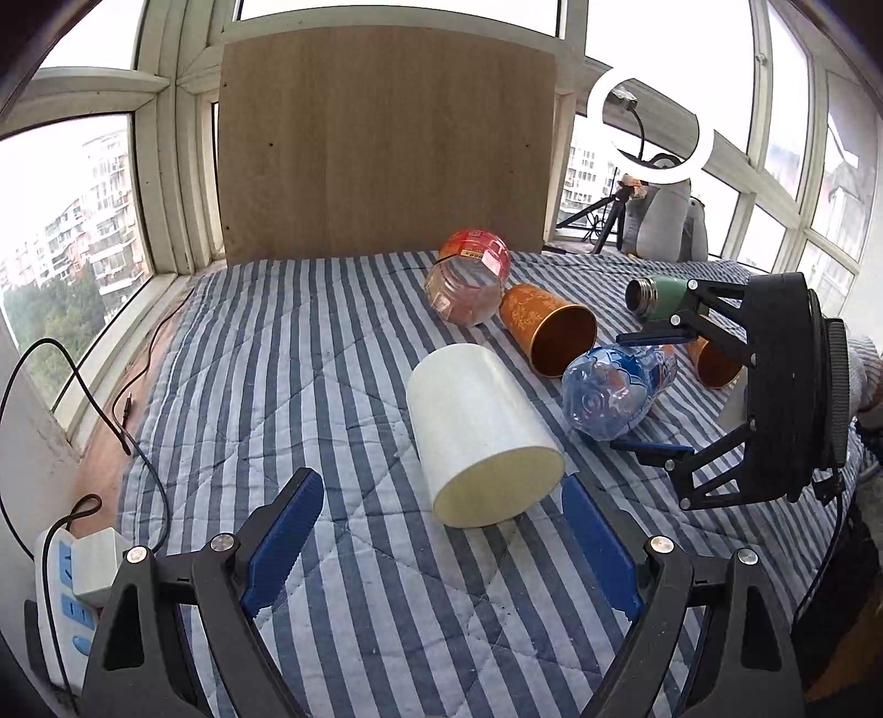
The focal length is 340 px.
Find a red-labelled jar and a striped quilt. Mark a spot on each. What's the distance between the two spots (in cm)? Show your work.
Red-labelled jar: pixel (464, 283), depth ≈ 33.4 cm
Striped quilt: pixel (286, 367), depth ≈ 28.3 cm
Difference across the image ≈ 18.3 cm
Depth difference = 33.4 − 28.3 = 5.1 cm
Total distance = √(difference across the image² + depth difference²) = √(18.3² + 5.1²) = 19.0 cm
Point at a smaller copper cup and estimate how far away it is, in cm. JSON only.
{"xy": [535, 315], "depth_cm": 28.2}
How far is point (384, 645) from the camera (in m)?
0.13
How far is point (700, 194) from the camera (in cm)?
73.3
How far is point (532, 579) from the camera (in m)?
0.16
